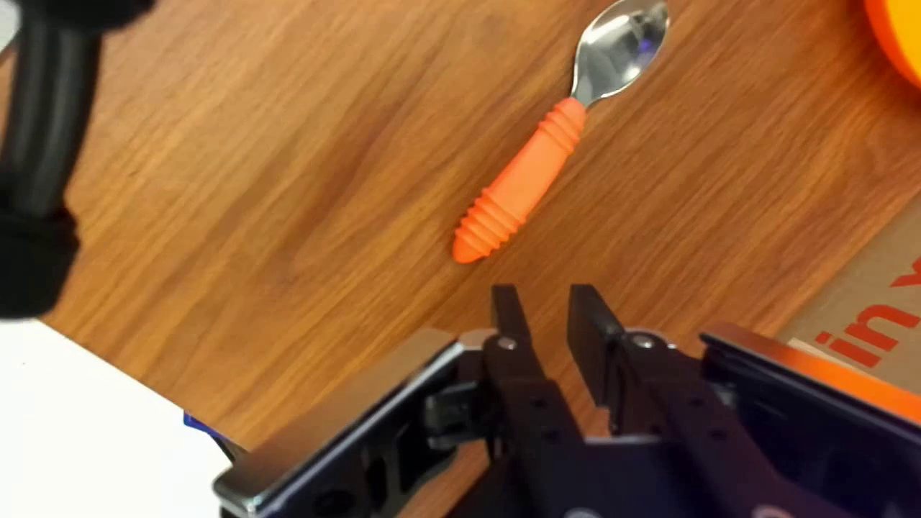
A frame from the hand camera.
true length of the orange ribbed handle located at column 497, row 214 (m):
0.085
